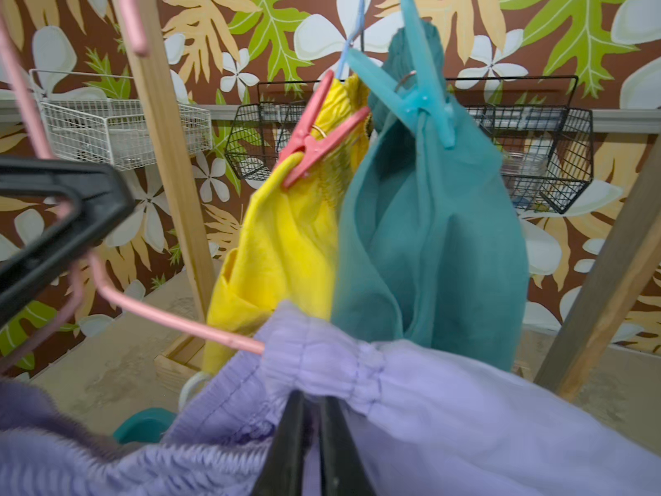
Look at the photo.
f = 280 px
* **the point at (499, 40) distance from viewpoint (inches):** 18.6
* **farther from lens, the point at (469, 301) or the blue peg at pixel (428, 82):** point at (469, 301)
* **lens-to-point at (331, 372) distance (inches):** 3.3
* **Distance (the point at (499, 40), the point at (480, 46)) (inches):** 1.0
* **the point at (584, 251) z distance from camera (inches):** 22.4
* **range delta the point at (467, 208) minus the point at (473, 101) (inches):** -16.1
